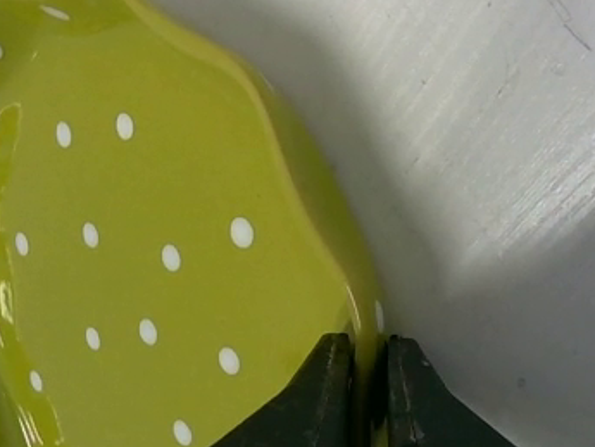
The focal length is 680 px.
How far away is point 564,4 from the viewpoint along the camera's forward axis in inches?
4.51

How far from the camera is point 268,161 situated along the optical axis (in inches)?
6.06

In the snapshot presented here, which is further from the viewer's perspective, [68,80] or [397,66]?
[68,80]

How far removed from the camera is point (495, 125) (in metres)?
0.126

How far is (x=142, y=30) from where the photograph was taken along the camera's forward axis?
171 mm

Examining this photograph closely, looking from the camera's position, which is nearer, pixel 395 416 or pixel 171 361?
pixel 395 416

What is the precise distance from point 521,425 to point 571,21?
78 millimetres

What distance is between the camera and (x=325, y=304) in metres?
0.151

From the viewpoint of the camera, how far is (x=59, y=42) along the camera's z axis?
194 mm

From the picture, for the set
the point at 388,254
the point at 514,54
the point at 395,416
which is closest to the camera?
the point at 395,416

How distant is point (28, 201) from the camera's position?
0.725ft

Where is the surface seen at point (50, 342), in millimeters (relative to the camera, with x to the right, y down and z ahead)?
(-80, 39, 229)

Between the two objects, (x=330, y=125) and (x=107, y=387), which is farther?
(x=107, y=387)

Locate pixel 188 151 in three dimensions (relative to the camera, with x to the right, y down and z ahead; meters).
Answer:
(-0.026, -0.017, 0.170)

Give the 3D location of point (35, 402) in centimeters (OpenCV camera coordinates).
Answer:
(-9.0, 6.2, 24.2)

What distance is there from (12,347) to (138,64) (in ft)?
0.403

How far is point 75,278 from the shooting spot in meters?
0.213

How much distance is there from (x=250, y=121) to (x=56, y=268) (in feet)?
0.318

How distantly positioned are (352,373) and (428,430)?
0.138 ft

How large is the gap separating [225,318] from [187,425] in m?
0.040

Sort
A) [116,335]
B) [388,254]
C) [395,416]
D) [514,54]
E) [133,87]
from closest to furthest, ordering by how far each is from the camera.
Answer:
[395,416], [514,54], [388,254], [133,87], [116,335]

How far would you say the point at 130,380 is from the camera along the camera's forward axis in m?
0.204

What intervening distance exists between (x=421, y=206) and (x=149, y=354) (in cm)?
9.7
